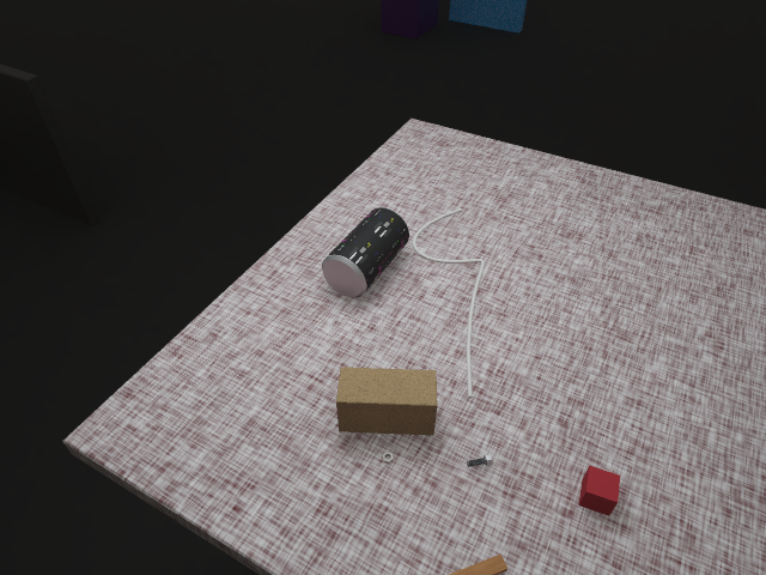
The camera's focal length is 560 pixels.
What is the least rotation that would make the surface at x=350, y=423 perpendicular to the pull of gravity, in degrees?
90 deg
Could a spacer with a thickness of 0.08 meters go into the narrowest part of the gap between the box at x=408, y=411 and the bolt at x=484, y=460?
Nope
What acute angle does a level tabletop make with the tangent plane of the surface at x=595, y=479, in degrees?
1 deg
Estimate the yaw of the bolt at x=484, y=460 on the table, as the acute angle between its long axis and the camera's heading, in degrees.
78 deg
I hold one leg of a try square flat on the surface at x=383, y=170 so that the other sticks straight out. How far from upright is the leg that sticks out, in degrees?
0 deg
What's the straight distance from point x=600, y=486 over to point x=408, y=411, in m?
0.19 meters
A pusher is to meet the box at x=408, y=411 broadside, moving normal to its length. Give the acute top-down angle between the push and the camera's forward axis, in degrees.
3 deg
